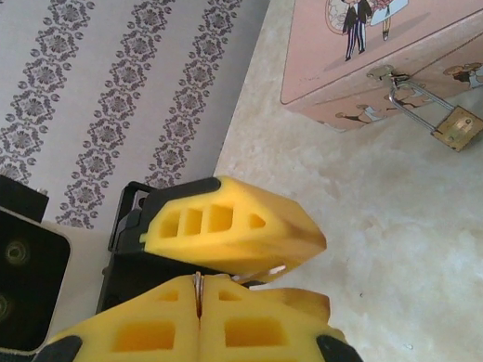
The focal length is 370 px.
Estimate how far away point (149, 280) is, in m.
0.154
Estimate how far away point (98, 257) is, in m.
0.163
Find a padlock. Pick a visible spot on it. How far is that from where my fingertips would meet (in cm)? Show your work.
Where the fingertips would meet: at (196, 296), depth ≈ 9.3 cm
Padlock: at (461, 126), depth ≈ 28.7 cm
Forward = object depth - fingertip depth = 28.7 - 9.3 = 19.4 cm
Right of the fingertips ≈ 21.1 cm
Down from the fingertips ≈ -6.1 cm
Distance = sqrt(forward^2 + right^2 + down^2) = sqrt(19.4^2 + 21.1^2 + (-6.1)^2) = 29.3 cm
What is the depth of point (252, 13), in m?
0.783
